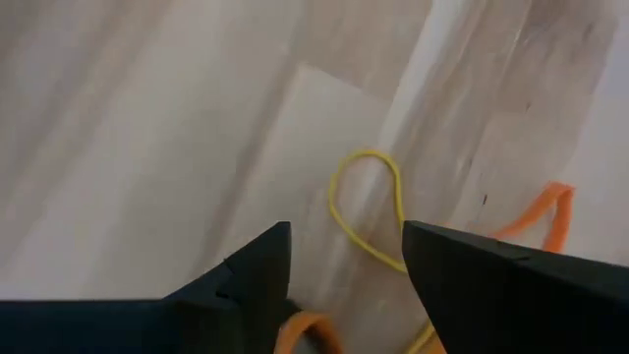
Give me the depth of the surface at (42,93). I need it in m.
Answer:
0.123
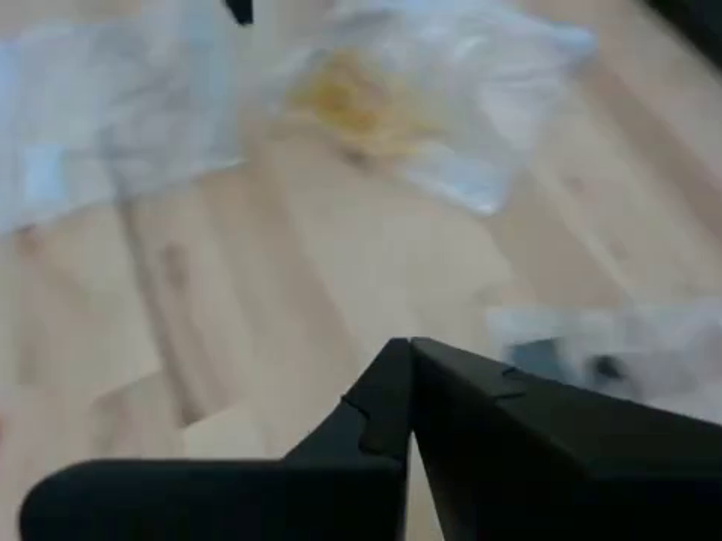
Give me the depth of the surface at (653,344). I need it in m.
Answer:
0.226
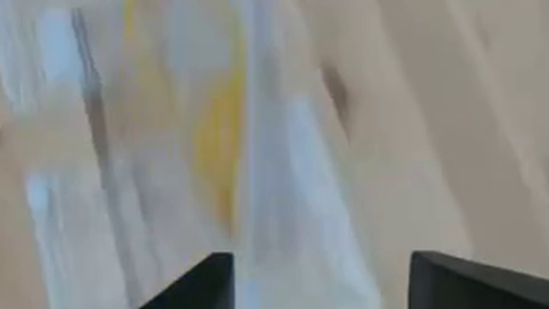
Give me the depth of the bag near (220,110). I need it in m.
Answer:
0.331
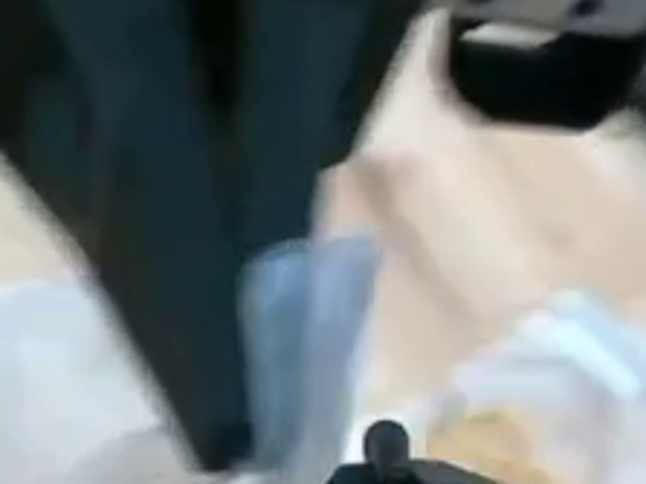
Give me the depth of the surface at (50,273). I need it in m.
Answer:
0.402
